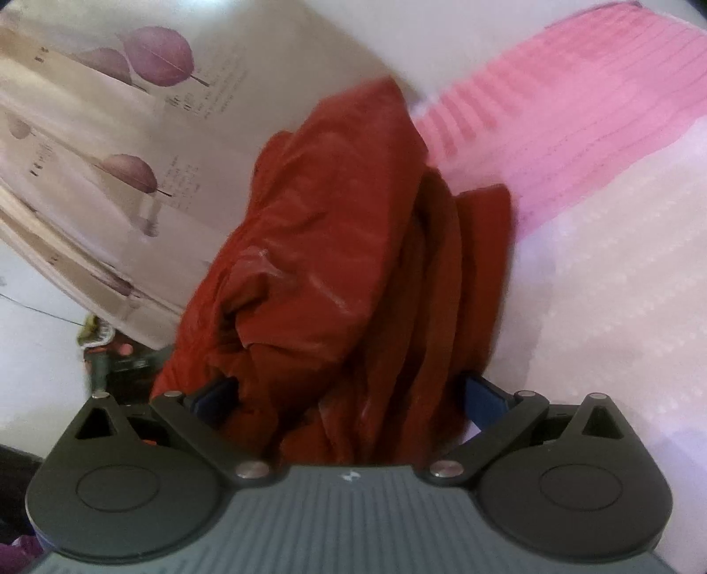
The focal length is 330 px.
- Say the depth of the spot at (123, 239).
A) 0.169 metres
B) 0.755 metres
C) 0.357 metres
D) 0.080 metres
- B
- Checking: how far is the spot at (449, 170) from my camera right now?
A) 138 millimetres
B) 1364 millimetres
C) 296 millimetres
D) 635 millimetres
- C
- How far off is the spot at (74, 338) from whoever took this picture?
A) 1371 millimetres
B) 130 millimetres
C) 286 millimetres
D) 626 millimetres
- A
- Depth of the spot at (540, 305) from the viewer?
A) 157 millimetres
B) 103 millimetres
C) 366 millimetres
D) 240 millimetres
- A
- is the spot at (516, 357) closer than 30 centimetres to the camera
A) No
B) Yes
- B
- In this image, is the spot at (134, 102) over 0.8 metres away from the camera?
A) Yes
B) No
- B
